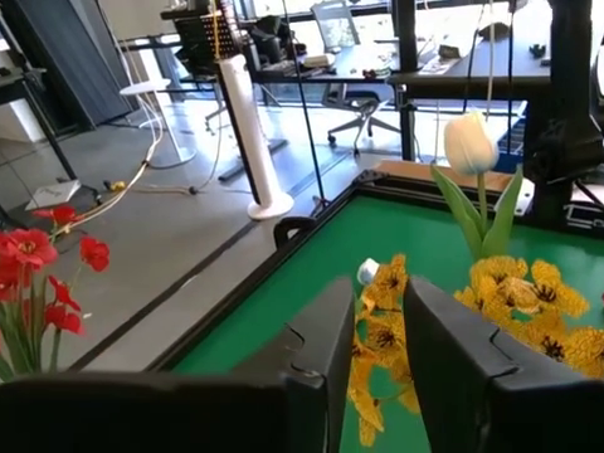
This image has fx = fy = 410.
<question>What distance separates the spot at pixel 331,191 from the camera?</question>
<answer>approximately 295.4cm</answer>
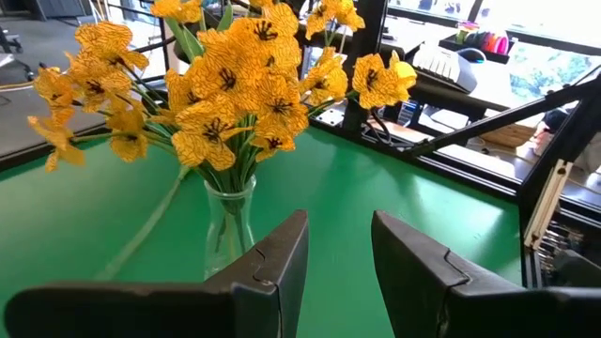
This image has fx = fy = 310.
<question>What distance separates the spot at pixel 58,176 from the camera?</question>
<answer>approximately 45.9cm</answer>
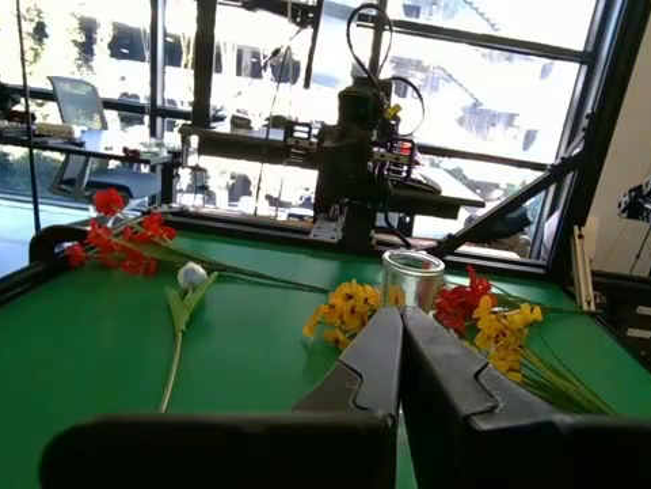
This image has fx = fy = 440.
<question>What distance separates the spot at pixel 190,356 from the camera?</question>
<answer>approximately 44.5cm</answer>
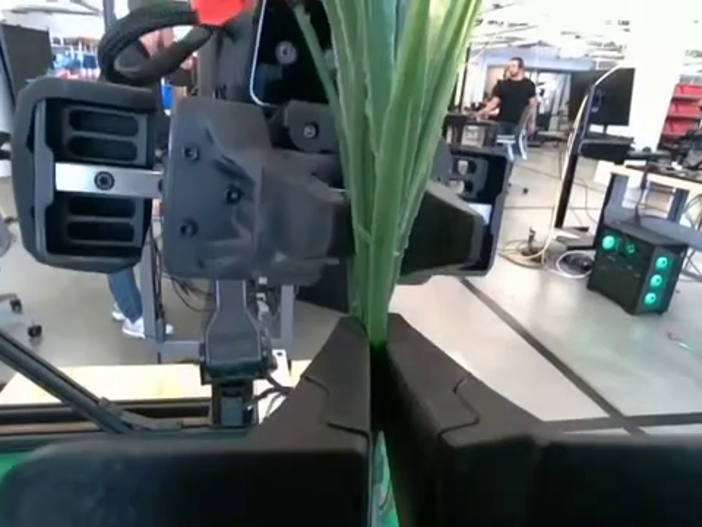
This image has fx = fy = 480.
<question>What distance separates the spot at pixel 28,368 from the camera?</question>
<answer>approximately 53.9cm</answer>
